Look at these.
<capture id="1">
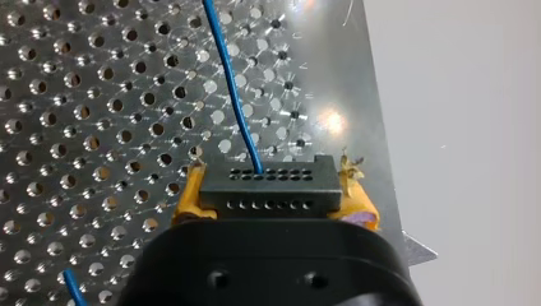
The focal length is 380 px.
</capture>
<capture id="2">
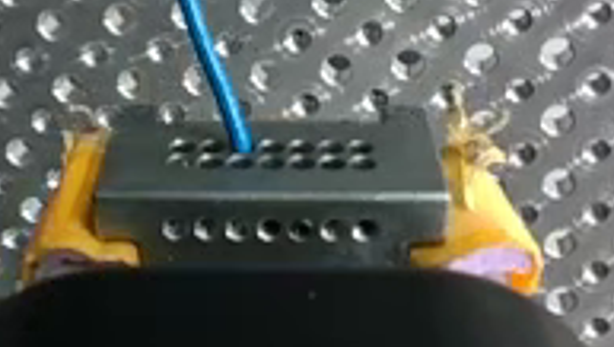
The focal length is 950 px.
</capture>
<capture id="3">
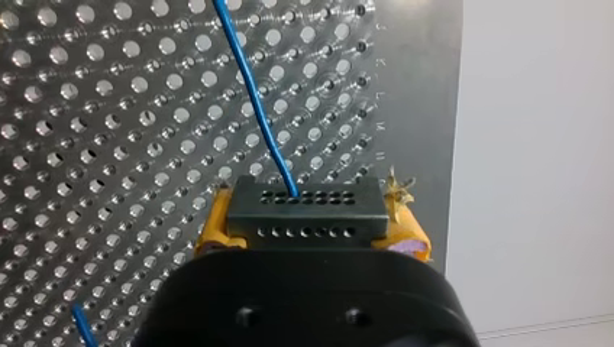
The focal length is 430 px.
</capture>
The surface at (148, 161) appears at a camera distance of 30 cm.
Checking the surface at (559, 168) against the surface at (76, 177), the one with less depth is the surface at (76, 177).
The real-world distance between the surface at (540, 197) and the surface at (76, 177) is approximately 113 cm.
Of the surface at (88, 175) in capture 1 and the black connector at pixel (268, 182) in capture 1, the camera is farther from the surface at (88, 175) in capture 1.
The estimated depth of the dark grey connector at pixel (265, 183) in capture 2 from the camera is 12 cm.
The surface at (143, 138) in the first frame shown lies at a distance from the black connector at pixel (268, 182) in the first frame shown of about 15 cm.
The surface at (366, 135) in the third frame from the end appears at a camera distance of 27 cm.
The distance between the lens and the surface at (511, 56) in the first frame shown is 31 cm.
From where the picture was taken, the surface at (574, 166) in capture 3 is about 110 cm away.
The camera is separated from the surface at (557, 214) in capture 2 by 30 cm.
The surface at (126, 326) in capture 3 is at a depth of 36 cm.
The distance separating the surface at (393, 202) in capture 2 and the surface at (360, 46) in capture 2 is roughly 17 cm.
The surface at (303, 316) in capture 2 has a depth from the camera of 9 cm.
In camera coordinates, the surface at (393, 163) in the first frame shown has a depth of 30 cm.
